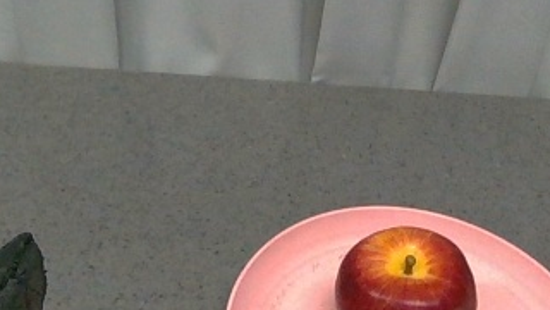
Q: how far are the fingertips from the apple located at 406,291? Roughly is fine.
11 inches
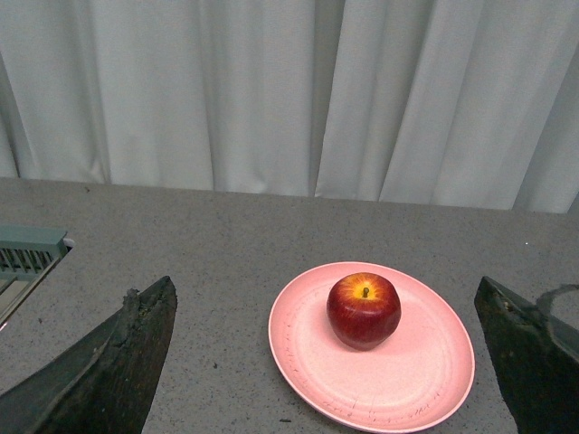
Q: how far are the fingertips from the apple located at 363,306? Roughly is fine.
11 inches
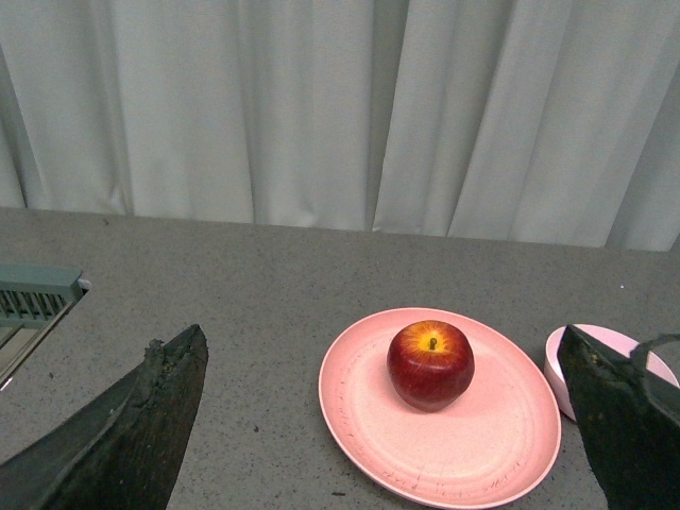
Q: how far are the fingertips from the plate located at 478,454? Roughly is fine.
13 inches
